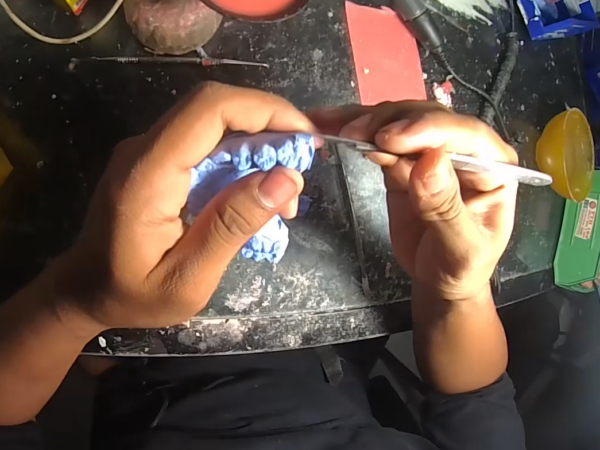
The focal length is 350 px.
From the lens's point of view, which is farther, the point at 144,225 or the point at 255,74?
the point at 255,74

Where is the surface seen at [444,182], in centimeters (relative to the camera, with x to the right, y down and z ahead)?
(5.8, -1.6, 13.1)

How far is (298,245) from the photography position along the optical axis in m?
0.29

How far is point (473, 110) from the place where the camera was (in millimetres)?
341

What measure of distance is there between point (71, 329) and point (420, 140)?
7.35 inches

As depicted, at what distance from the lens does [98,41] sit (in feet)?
0.72

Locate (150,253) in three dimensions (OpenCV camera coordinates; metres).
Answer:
(-0.056, 0.011, 0.125)

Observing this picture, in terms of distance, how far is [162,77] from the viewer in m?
0.24

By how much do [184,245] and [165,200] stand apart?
0.02 metres

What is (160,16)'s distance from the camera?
0.19 m

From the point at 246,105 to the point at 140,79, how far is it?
170mm

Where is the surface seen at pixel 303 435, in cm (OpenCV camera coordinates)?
(1.4, 18.9, 28.0)

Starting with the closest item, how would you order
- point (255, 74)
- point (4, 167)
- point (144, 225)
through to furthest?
point (144, 225)
point (4, 167)
point (255, 74)

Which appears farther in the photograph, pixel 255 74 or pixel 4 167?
pixel 255 74

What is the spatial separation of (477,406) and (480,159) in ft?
0.95

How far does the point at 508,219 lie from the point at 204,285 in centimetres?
15.6

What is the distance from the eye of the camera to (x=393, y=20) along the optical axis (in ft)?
0.97

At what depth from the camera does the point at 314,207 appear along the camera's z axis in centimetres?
29.3

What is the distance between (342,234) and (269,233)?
0.491 feet

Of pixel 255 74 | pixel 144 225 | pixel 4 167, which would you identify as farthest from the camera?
pixel 255 74

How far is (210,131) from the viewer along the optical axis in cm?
11.8

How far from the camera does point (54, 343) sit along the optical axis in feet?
0.51
